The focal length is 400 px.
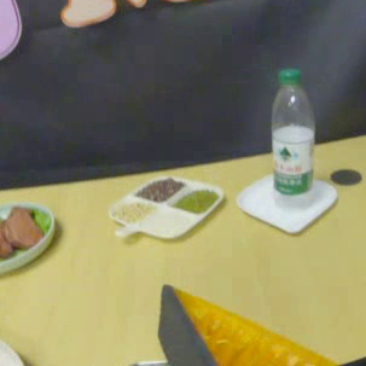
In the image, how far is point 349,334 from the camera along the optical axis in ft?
1.167

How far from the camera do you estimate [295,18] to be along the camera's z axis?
71.2 cm

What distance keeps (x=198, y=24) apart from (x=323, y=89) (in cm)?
29.5

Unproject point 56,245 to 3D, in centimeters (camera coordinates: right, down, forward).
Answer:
(-19.0, 11.4, 57.9)

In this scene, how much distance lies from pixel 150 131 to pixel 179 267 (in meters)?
0.442

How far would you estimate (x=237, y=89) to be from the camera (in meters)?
0.801

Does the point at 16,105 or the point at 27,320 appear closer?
the point at 27,320

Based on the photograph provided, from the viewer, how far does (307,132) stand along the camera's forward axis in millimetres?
527

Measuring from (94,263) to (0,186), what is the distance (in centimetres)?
55.0

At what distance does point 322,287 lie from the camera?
42.9 cm

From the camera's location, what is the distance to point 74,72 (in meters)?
0.789

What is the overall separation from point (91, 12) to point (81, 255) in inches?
21.52

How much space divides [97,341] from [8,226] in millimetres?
306

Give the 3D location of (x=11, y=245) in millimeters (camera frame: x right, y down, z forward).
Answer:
(-261, 118, 568)

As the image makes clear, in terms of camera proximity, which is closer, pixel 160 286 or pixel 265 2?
pixel 160 286

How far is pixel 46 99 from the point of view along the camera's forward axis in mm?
821

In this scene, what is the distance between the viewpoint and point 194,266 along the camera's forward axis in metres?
0.506

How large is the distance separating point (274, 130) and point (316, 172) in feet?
0.621

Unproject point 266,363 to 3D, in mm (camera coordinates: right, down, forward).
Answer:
(27, 59, 103)

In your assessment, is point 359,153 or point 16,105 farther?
point 16,105

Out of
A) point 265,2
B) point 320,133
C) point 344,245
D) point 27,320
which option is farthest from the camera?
point 320,133

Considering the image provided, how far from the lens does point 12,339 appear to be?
0.401 metres

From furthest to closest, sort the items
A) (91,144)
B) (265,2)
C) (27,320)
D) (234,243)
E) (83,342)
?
(91,144)
(265,2)
(234,243)
(27,320)
(83,342)
